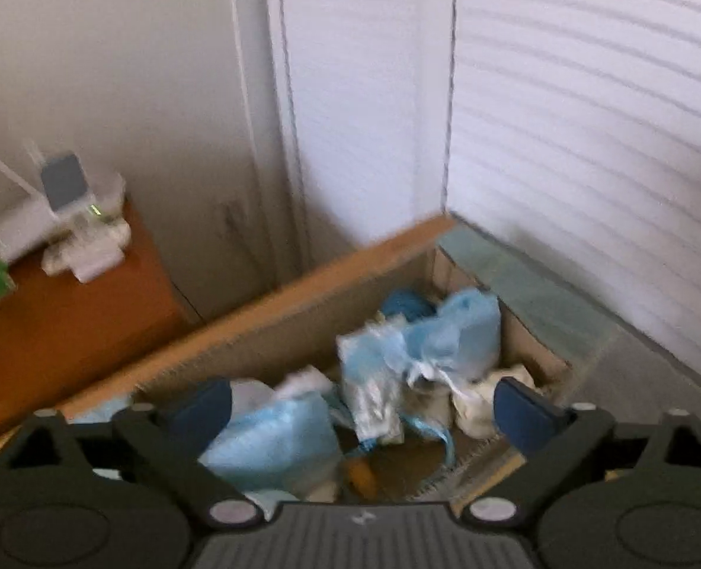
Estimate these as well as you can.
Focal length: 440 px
Could you estimate how far the point at 485,145 is from the camera?

40.5 cm

The point at 524,72 to the point at 346,141, how far?

38.8 cm

Distance from the point at 485,145 to the point at 312,440?

32.2 cm

What's the as-the-crow-flies distance from the point at 691,25 to the point at 195,246?

91.5 cm

What's the z-distance of the point at 312,440 from the camera?

22.1 cm

More than 30 cm between the camera and the point at 61,186? Return a boolean.

true

Assess if the point at 346,141 is at a larger distance from the camera than the point at 195,246. Return a boolean.

false

Is the point at 691,25 nearer the camera than the point at 524,72 is? Return a boolean.

true

